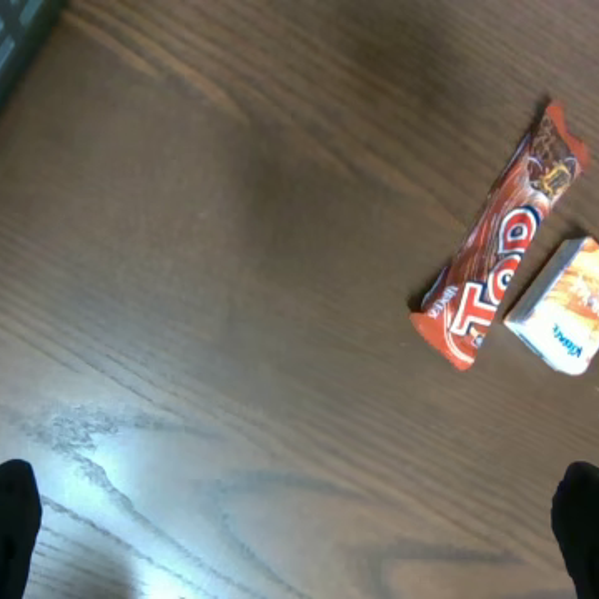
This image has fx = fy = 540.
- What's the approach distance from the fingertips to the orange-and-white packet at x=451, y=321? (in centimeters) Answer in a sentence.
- The approach depth from the fingertips to the orange-and-white packet at x=451, y=321 is about 22.1cm.
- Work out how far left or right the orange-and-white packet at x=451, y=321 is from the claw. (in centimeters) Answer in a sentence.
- The off-center distance of the orange-and-white packet at x=451, y=321 from the gripper centerline is 9.6cm right.
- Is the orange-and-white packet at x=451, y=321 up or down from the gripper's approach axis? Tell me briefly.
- It's down in the gripper's frame.
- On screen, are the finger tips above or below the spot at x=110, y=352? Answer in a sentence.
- The finger tips appear below the spot at x=110, y=352 in the frame.
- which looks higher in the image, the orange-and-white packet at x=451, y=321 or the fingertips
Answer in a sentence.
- In the image, the orange-and-white packet at x=451, y=321 appears higher than the fingertips.
